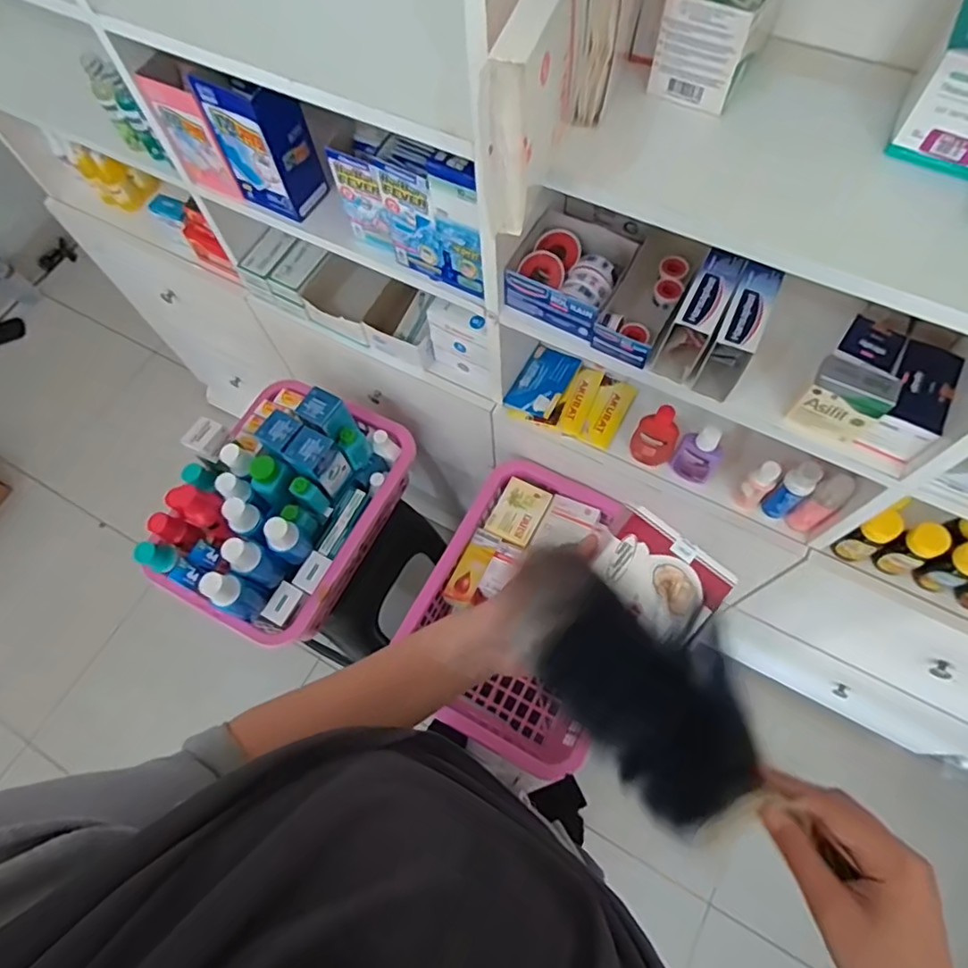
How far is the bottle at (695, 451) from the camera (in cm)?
80.1
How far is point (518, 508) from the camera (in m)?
0.96
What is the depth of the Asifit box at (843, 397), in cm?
60.2
